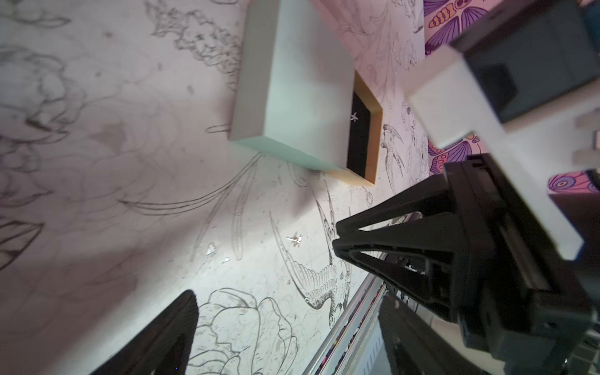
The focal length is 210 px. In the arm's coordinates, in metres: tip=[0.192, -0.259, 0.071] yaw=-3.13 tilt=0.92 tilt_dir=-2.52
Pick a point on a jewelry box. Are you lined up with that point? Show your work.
Jewelry box: at (292, 88)
Spot straight below the gripper: (219, 267)
Gap right in the picture ≈ 0.026 m
Gap up in the picture ≈ 0.107 m
Picture right, in the arm's axes = (cos(yaw), sin(yaw)) = (cos(-3.13), sin(-3.13)) = (-1.000, -0.012)
Picture up, in the arm's axes = (-sin(yaw), cos(yaw)) = (0.012, -1.000)
Move = gap right × picture right + gap up × picture up = 0.026 × (-1.000, -0.012) + 0.107 × (0.012, -1.000) = (-0.025, -0.107) m
Target = tip + move = (0.192, -0.259) + (-0.025, -0.107) = (0.167, -0.366) m
Distance to move = √((-0.025)² + (-0.107)²) = 0.110 m
Lined up (within 0.02 m)? 0.110 ≥ 0.02, so no
